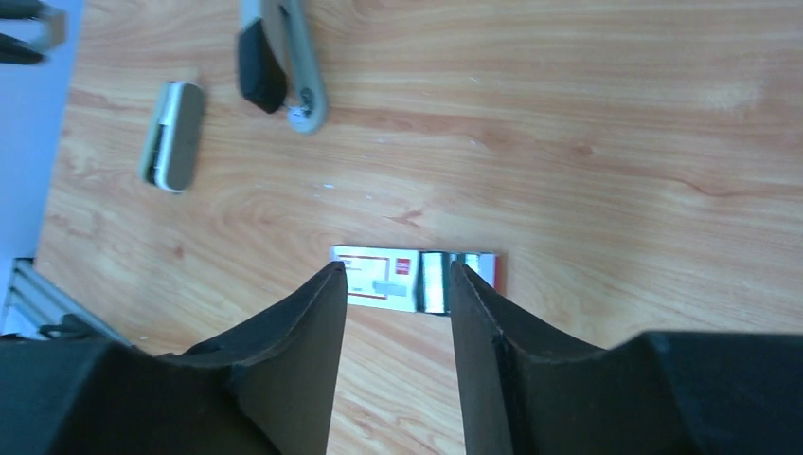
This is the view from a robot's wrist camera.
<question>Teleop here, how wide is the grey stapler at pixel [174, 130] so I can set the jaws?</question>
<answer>Around 4.9 centimetres across.</answer>
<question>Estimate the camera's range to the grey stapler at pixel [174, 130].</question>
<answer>Its depth is about 37.8 centimetres.</answer>
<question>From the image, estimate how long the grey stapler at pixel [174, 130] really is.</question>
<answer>10.1 centimetres, roughly.</answer>
